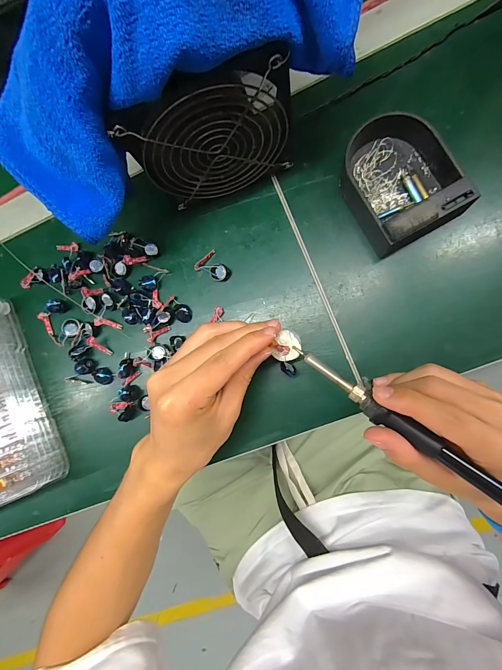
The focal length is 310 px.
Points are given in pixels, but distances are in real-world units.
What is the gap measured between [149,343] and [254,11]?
0.247 meters

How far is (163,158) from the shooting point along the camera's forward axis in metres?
0.229

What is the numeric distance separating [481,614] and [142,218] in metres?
0.548

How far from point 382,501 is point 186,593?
38.15 inches

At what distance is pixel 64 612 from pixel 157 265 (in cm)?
32.0

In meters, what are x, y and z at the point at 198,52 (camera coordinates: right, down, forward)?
(-0.026, -0.143, 0.155)

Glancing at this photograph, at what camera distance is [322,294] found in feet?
0.916

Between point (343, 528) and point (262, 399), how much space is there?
248mm

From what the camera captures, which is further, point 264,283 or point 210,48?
point 264,283

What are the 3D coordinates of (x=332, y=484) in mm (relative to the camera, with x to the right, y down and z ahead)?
(120, 220, 452)

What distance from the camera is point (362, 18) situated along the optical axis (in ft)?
0.943

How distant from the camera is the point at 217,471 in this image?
496 millimetres

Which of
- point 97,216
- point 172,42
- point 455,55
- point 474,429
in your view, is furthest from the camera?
point 455,55

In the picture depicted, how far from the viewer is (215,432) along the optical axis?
0.231m

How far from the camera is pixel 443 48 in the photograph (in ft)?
0.884

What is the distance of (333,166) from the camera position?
28.1 centimetres

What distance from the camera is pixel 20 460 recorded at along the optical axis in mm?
288

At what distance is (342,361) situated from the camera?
273 millimetres

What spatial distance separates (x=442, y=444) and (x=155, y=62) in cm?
27.6

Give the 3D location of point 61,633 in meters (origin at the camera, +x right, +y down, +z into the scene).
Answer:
(-0.162, 0.256, 0.262)

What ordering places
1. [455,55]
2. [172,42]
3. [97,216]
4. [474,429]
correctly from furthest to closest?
1. [455,55]
2. [97,216]
3. [474,429]
4. [172,42]

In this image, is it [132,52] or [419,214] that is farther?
[419,214]
